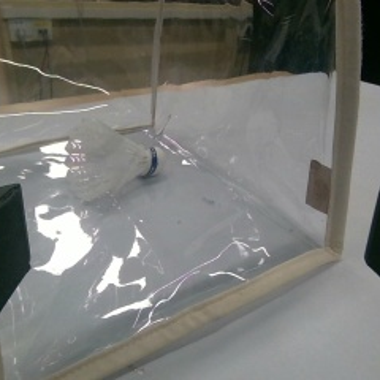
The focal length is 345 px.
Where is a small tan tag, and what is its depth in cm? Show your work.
Location: (320, 185)
Edges: (316, 209), (321, 163)
Apparent size = sqrt((321 - 316)**2 + (209 - 163)**2) = 46 px
Real size ~ 2.9 cm
Depth = focal length * real size / apparent size = 345 * 2.9 / 46 = 21.8 cm
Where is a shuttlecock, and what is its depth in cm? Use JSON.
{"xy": [115, 162], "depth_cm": 31.8}
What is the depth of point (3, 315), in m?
0.176
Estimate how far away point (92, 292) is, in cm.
19.1
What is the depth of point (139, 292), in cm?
19.3
